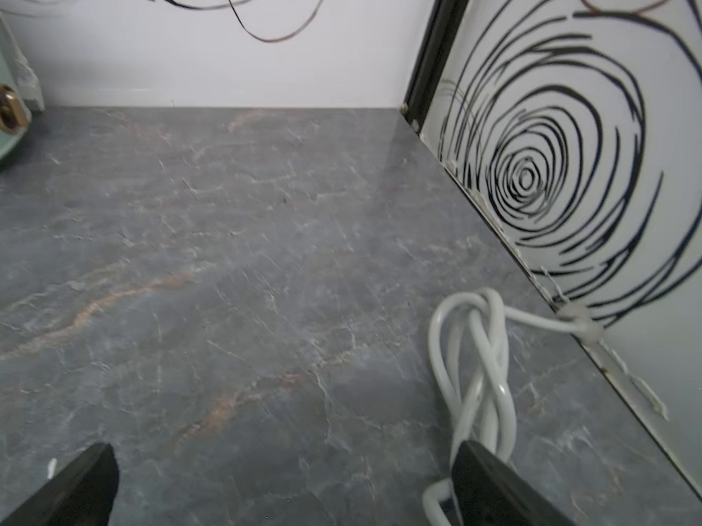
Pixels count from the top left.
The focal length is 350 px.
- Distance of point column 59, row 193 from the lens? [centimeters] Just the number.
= 26.8
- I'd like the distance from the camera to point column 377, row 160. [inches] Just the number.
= 15.9
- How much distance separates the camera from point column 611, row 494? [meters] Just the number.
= 0.215
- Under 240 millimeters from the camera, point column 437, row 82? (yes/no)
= No.
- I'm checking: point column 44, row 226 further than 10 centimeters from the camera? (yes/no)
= Yes.
